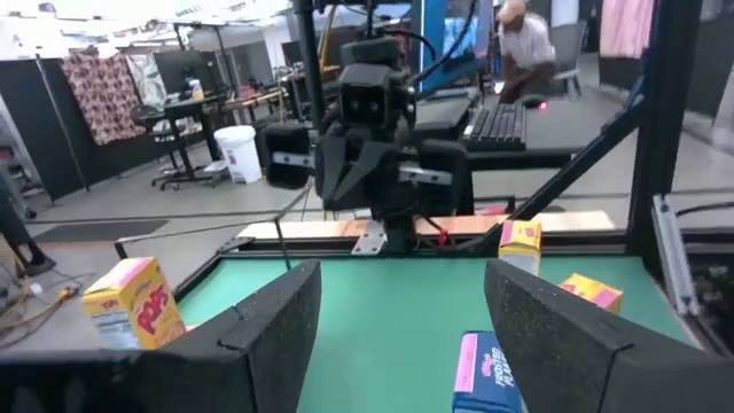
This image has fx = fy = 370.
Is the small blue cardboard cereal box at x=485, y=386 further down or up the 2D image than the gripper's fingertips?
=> Down.
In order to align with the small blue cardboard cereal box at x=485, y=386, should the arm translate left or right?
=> Right.
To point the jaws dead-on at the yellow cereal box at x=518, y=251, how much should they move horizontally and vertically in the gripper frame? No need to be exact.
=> Right: 6 inches / down: 5 inches.
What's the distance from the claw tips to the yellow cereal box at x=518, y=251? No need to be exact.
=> 13 inches.
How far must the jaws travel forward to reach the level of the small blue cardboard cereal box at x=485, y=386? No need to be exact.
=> 4 inches.
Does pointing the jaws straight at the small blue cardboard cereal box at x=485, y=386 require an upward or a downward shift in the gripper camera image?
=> Down.
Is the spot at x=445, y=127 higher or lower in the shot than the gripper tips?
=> Higher.
